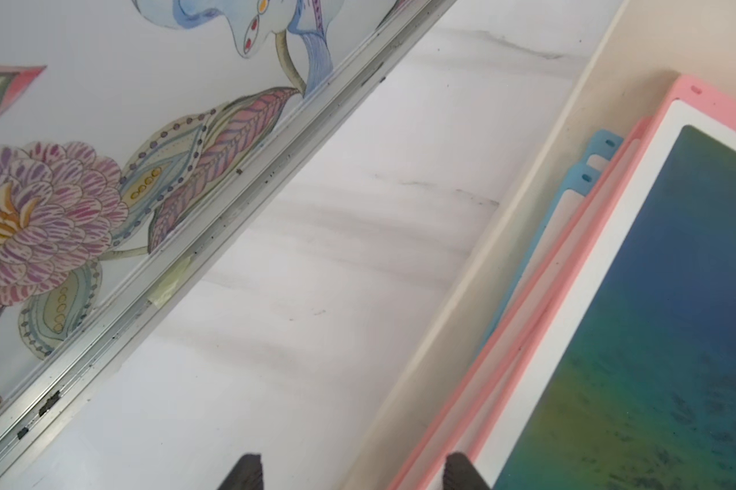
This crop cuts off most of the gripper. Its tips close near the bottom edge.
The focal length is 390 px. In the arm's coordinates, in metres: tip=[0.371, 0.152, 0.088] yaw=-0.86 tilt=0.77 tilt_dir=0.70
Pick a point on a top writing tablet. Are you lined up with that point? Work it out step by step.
Top writing tablet: pixel (734, 370)
Where the gripper would land if it went straight down: (354, 438)
Gap right in the image ≈ 0.132 m
Gap up in the image ≈ 0.024 m
Image right, in the arm's axes = (cos(yaw), sin(yaw)) = (cos(-0.86), sin(-0.86)) = (0.652, -0.758)
Image up, in the arm's axes = (-sin(yaw), cos(yaw)) = (0.758, 0.652)
Move = gap right × image right + gap up × image up = 0.132 × (0.652, -0.758) + 0.024 × (0.758, 0.652) = (0.104, -0.084) m
Goal = tip + move = (0.371, 0.152) + (0.104, -0.084) = (0.475, 0.068) m
Length of the move = √(0.104² + (-0.084)²) = 0.134 m
Lined up (within 0.02 m)? 0.134 ≥ 0.02, so no
